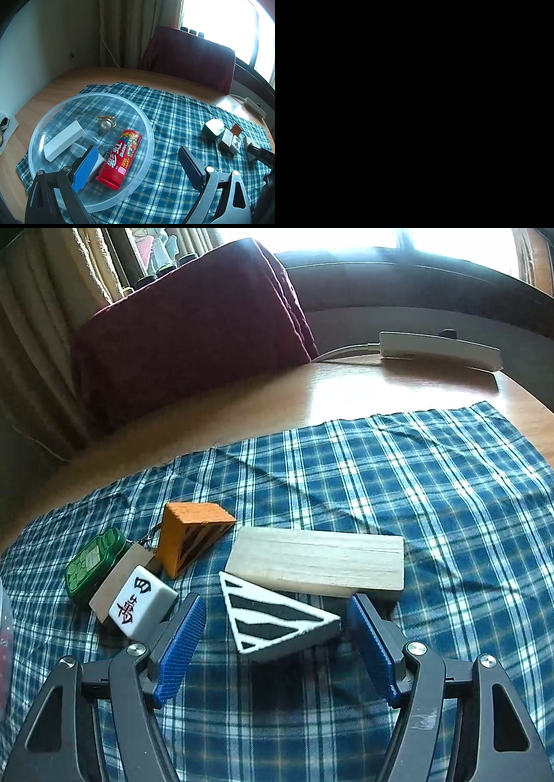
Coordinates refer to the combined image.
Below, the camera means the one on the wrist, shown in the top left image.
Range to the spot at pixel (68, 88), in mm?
312 mm
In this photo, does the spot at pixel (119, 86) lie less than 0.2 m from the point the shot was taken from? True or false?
False
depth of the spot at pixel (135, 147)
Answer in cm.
14.3 cm
